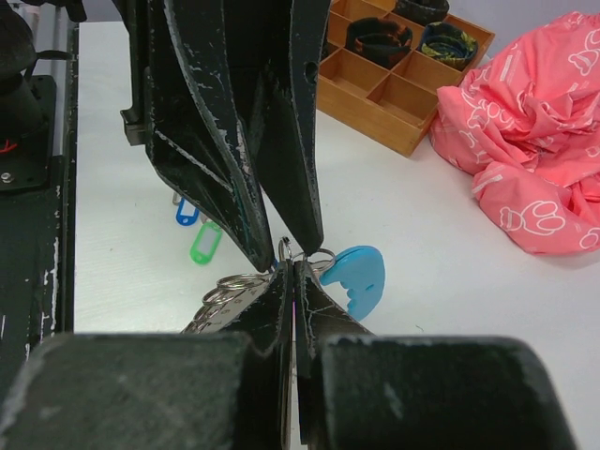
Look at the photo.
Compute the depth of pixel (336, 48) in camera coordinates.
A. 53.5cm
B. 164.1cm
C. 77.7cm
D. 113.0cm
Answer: A. 53.5cm
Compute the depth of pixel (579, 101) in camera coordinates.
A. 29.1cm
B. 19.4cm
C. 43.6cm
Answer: C. 43.6cm
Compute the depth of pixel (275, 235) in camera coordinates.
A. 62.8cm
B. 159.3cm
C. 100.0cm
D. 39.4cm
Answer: D. 39.4cm
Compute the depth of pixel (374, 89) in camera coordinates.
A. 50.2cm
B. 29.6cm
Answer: A. 50.2cm
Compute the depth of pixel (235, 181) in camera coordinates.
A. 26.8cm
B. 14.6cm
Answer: B. 14.6cm
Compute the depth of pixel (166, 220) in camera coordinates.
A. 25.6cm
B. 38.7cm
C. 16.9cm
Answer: B. 38.7cm
